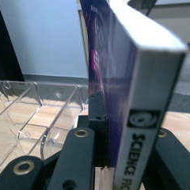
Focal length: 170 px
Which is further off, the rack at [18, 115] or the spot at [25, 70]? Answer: spot at [25, 70]
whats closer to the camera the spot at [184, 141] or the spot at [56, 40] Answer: spot at [184, 141]
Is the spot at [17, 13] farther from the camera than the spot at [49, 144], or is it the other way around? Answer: spot at [17, 13]
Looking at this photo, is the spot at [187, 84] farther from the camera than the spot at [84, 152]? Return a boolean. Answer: true
